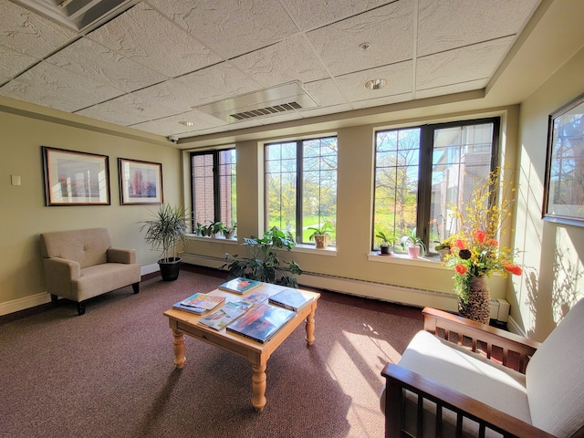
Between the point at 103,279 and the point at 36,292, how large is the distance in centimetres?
91

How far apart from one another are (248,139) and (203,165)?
1.34m

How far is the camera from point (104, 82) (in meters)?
2.13

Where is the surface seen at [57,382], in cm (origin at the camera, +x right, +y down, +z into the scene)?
(-168, 117, 170)

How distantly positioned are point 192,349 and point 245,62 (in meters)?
2.41

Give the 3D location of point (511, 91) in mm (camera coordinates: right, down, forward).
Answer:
(1910, -1108, 2061)

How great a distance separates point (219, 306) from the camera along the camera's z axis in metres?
1.93

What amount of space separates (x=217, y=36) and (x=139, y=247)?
3.67 m

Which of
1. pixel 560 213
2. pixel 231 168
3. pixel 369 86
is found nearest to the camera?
pixel 560 213

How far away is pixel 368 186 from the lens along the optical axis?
302 centimetres

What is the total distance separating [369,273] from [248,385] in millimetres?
1971

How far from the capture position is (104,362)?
191 cm

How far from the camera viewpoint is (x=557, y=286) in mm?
1681

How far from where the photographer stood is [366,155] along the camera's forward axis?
3.02 meters

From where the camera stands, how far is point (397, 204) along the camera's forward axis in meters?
3.04

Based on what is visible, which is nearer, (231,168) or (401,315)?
(401,315)

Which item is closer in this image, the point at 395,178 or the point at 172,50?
the point at 172,50

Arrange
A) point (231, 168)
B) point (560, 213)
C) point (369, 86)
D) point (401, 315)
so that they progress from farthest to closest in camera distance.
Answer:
point (231, 168) → point (401, 315) → point (369, 86) → point (560, 213)

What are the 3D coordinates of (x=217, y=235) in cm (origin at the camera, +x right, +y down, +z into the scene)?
(-140, 32, 445)

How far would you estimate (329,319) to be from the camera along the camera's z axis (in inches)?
101

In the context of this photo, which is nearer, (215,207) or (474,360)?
(474,360)

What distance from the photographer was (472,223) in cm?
232

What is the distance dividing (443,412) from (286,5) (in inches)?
84.2
